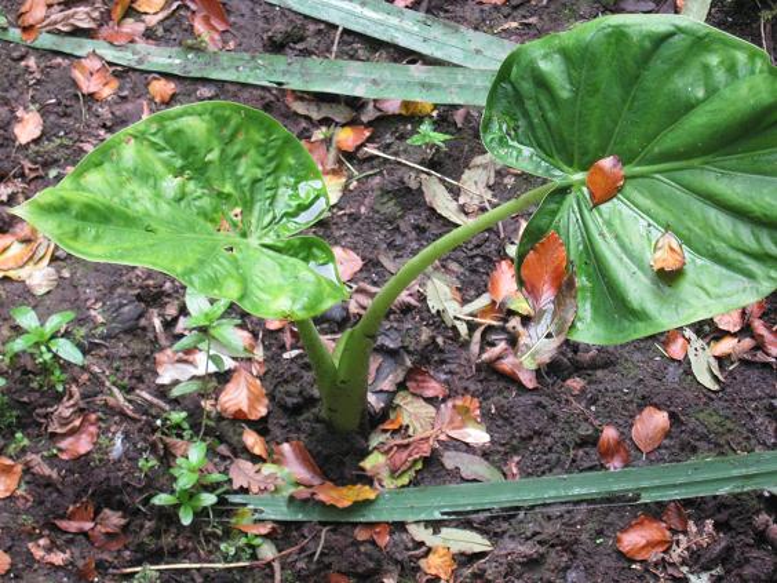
[request] Is the thick green stem near (386, 298) less than 40cm away from where the picture was taken?
[reply] no
[request] Straight-line distance, the small stick near (212, 565) to the thick green stem near (386, 298)? No need to be exact.
[reply] 26cm
[request] What's the camera's distance to the small stick near (212, 565)? No need to be exact.
[reply] 101cm
[request] Please give distance of the orange-brown leaf near (336, 494) from the large green leaf near (196, 199). No need to be exact.
[reply] 27cm
[request] Could you estimate how far the orange-brown leaf near (336, 494) is from the camera? No need to be exact.
[reply] 103cm
[request] Tell me the distance between the camera and the large green leaf near (196, 199). No need to be exact.
[reply] 92cm
[request] Which one is less deep in the scene, the small green seedling near (208, 338) or point (61, 8)?
[reply] the small green seedling near (208, 338)
[request] Let me know the depth of point (686, 105). No need to be exact.
[reply] 88cm
